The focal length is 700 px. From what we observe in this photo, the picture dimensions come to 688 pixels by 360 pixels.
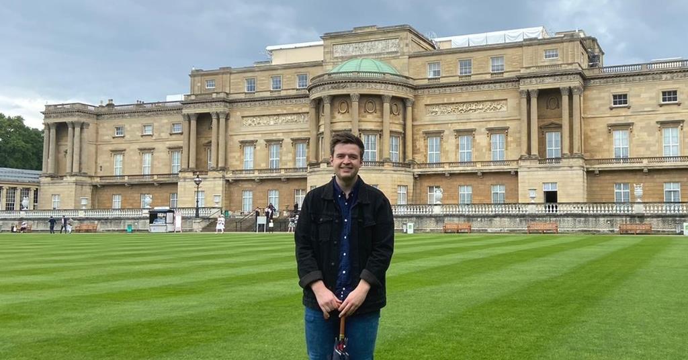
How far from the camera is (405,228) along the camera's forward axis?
51.3 meters

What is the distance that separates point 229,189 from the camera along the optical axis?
72000mm

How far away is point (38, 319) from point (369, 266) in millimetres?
7163

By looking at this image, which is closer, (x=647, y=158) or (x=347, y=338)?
(x=347, y=338)

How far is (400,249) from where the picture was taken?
25969mm

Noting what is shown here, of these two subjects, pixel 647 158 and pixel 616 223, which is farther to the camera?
pixel 647 158

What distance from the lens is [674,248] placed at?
2616cm

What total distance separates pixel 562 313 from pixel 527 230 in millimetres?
37582

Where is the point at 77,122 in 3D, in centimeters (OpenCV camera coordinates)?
(-2985, -644, 7850)

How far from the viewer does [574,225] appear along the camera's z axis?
47.5 meters

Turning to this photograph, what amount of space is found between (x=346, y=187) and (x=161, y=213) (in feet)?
178

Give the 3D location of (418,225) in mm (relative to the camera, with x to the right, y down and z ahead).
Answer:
(5578, 3407, 52625)

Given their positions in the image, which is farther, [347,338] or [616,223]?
[616,223]

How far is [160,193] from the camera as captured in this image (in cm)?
7725

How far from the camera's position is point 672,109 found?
58594mm

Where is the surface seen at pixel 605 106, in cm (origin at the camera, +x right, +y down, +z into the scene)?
(2268, -639, 6088)

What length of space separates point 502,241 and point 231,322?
23.5m

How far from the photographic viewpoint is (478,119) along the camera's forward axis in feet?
211

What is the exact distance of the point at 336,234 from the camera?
6.01 metres

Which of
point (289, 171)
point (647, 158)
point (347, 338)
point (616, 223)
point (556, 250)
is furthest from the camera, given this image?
point (289, 171)

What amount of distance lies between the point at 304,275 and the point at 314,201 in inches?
25.6

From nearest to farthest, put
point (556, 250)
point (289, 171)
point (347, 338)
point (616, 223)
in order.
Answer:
point (347, 338) < point (556, 250) < point (616, 223) < point (289, 171)

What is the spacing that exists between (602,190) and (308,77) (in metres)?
30.7
